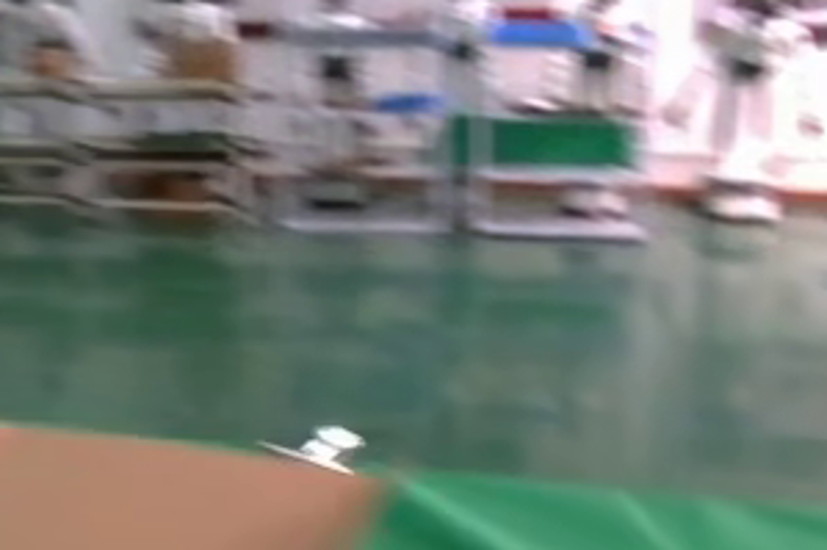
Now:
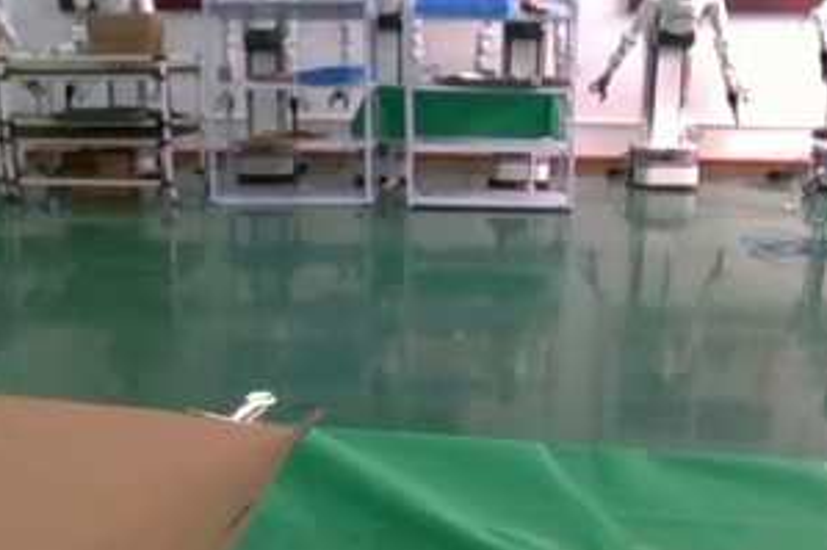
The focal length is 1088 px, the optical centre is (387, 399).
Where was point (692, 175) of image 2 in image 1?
[768, 207]
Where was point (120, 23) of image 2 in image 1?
[197, 50]
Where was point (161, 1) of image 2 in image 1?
[239, 28]
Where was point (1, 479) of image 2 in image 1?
[86, 519]
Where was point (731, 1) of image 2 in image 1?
[808, 31]
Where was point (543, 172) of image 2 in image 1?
[614, 202]
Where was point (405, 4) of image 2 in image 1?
[479, 33]
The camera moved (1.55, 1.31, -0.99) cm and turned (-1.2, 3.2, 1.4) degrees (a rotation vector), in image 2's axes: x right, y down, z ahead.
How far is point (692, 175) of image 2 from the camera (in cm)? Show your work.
In image 1: (768, 207)
Lens distortion: small
Corrected for the turn = (768, 207) rotated by (1.2, -3.2, -1.4) degrees = (697, 179)
Disparity in x = 697 − 692 = 5 px, too small to triangulate
Depth ≈ 524.3 cm
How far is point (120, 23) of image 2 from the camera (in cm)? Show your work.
In image 1: (197, 50)
Lens distortion: small
Corrected for the turn = (197, 50) rotated by (1.2, -3.2, -1.4) degrees = (123, 26)
Disparity in x = 123 − 120 = 3 px, too small to triangulate
Depth ≈ 498.9 cm
